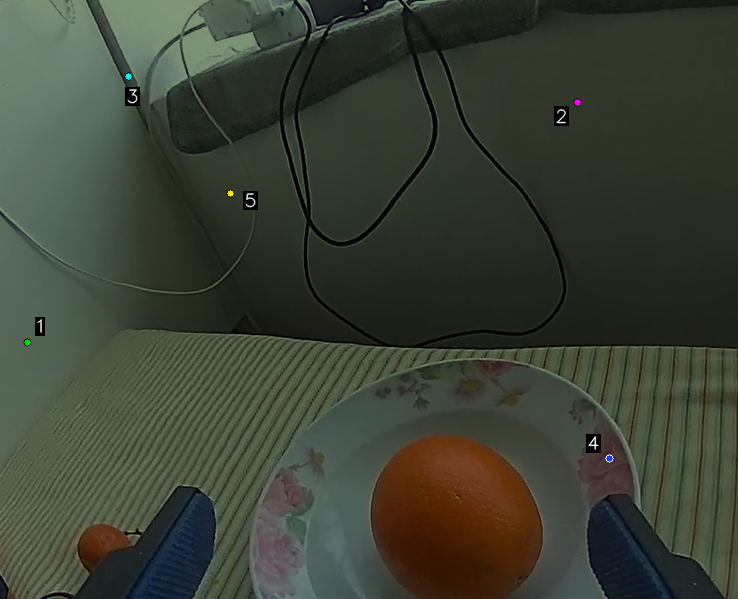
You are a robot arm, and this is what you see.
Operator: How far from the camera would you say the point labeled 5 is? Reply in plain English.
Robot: Relative to the camera, the point labeled 5 sits at a depth of 60.7 cm.
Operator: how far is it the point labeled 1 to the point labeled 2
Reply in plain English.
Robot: Measured in 3D, the distance from the point labeled 1 to the point labeled 2 is 54.8 cm.
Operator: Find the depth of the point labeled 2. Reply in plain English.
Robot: The distance between the lens and the point labeled 2 is 39.6 cm.
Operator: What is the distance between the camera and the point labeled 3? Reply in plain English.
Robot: Relative to the camera, the point labeled 3 sits at a depth of 57.7 cm.
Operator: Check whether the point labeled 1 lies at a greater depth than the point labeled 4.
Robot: yes
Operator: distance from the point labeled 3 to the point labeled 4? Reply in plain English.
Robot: The distance of the point labeled 3 from the point labeled 4 is about 62.8 cm.
